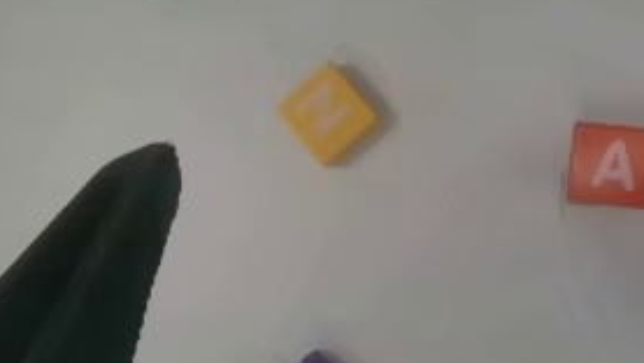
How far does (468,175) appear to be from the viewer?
29.8 centimetres

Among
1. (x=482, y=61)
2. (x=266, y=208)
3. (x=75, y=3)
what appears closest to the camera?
(x=482, y=61)

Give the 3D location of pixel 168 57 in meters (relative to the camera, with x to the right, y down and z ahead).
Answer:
(-0.064, -0.053, 0.331)

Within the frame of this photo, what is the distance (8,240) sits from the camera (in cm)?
34.9

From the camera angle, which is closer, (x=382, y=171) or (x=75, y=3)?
(x=382, y=171)

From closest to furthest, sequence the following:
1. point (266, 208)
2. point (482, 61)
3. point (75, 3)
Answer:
point (482, 61), point (266, 208), point (75, 3)

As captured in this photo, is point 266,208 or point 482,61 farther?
point 266,208

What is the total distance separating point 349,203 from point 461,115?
58 mm

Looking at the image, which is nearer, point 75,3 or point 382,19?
point 382,19

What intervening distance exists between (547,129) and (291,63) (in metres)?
0.108

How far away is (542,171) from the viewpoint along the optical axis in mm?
290

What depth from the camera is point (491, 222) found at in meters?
0.295

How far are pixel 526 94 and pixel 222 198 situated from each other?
0.435 feet

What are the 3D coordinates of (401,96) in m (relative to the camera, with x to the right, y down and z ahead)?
(0.033, -0.034, 0.305)

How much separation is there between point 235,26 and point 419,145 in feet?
0.303

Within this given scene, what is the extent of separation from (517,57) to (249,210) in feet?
0.413

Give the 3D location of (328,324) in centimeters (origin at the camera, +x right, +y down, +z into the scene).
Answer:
(0.4, 5.9, 31.1)

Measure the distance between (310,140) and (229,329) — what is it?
8.9cm

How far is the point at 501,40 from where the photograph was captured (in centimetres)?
29.6

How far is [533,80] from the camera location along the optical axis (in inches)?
11.50

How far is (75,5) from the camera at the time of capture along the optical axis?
0.343 metres

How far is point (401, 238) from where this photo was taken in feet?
0.997

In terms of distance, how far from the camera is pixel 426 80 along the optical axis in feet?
0.993
